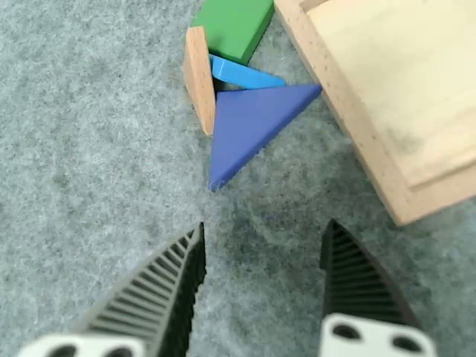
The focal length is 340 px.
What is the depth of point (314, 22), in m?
0.145
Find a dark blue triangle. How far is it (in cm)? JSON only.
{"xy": [253, 123], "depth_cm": 13.7}
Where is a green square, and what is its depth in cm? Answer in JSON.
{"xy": [234, 25], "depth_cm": 15.1}
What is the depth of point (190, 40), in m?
0.137
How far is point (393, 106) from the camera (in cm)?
13.1
